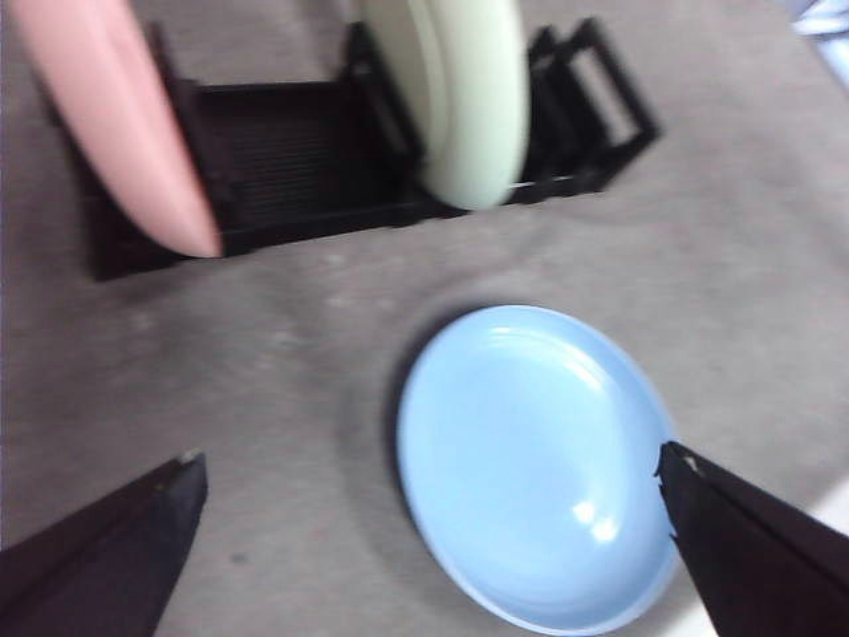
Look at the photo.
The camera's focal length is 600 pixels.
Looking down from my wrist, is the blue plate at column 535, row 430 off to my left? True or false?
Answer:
false
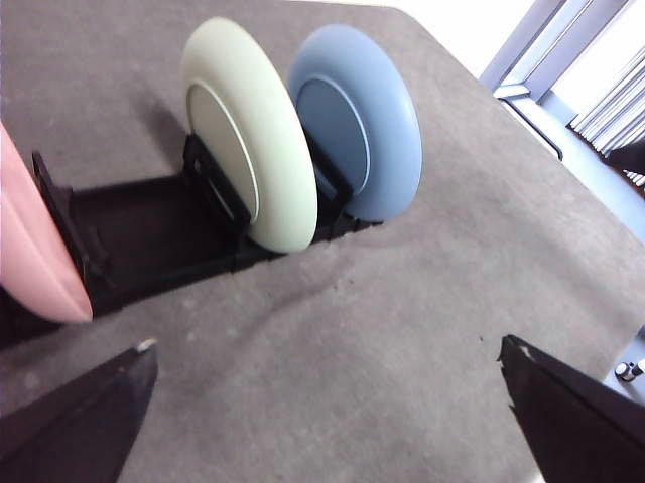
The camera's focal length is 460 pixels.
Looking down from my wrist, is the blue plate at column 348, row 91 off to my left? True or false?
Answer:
false
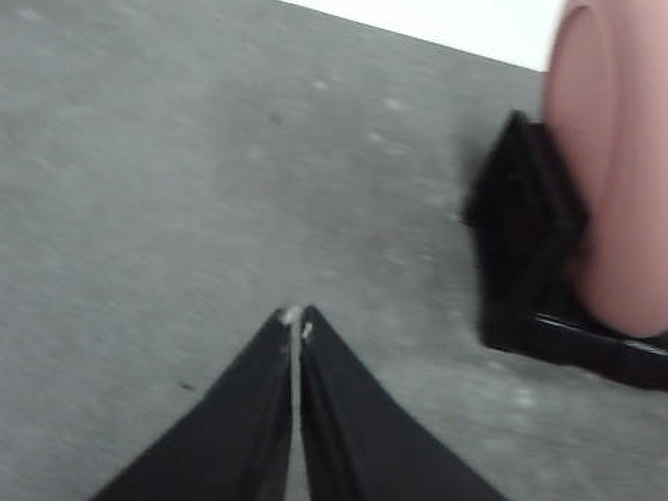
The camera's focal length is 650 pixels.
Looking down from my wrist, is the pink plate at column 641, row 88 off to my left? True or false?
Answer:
false
